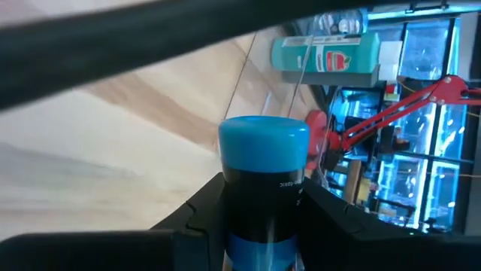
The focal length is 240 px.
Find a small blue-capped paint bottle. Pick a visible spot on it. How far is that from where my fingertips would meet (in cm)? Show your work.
Where the fingertips would meet: at (264, 180), depth ≈ 11.0 cm
Small blue-capped paint bottle: at (264, 141), depth ≈ 7.6 cm
Ahead = object depth - fingertip depth = 7.6 - 11.0 = -3.4 cm
Right of the fingertips ≈ -0.3 cm
Down from the fingertips ≈ -1.8 cm
Straight-line distance = √(ahead² + right² + down²) = √((-3.4)² + (-0.3)² + (-1.8)²) = 3.9 cm
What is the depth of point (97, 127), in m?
0.170
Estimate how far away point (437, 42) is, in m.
3.679
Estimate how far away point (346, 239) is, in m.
0.062
